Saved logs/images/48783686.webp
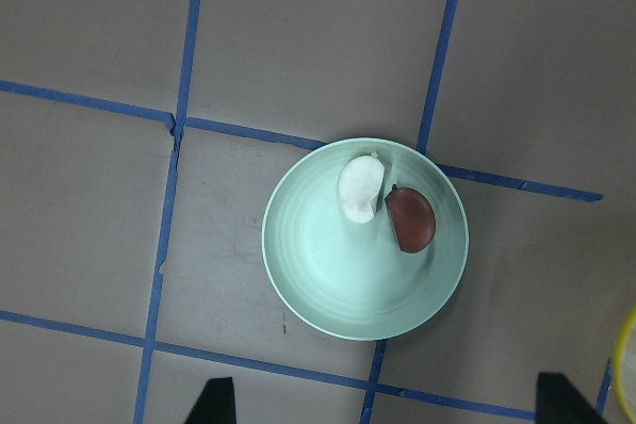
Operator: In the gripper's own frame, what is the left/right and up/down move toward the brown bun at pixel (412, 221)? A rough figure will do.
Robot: Right 5 cm / up 2 cm
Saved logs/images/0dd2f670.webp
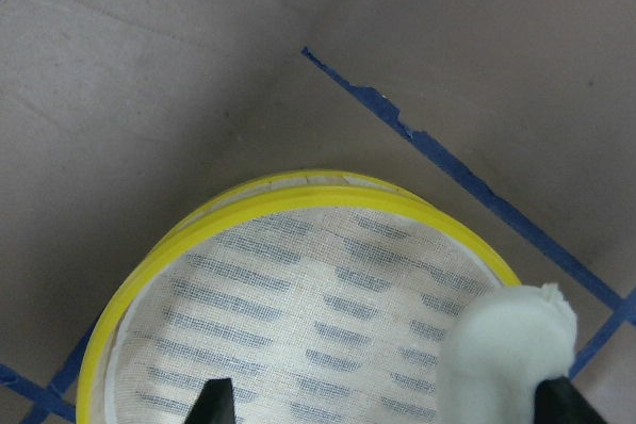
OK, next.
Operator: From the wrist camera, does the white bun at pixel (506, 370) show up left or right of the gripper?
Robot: Right
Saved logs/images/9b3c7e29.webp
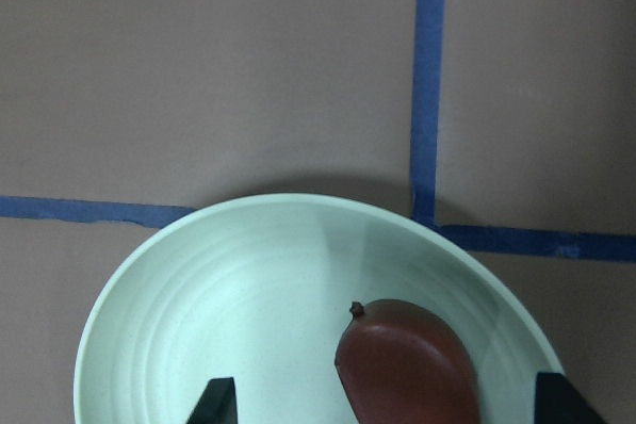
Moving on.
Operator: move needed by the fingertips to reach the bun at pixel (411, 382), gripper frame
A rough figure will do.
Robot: Right 1 cm / up 0 cm / forward 0 cm
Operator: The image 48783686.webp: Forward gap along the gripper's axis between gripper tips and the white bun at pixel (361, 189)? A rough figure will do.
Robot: ~30 cm
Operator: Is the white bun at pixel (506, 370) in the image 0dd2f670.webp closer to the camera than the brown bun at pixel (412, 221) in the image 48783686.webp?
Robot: Yes
